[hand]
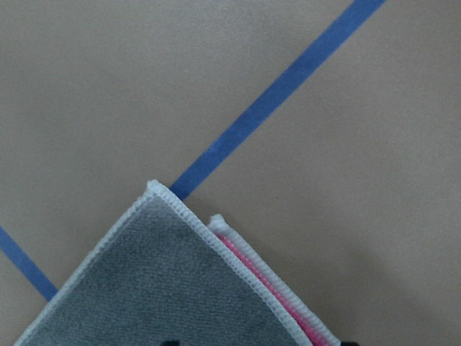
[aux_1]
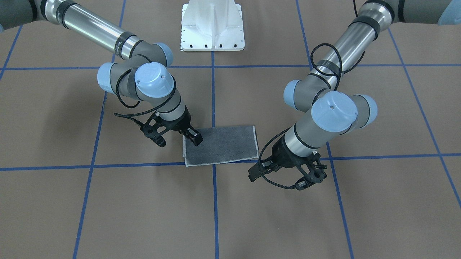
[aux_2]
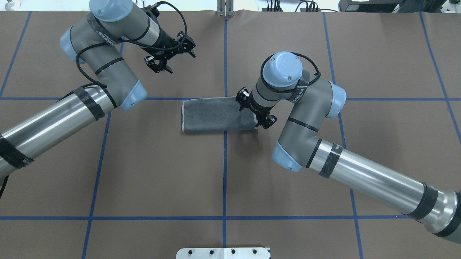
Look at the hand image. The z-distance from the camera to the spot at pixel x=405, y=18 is six inches.
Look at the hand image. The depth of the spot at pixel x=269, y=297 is six inches.
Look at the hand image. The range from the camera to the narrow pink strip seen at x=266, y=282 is seven inches.
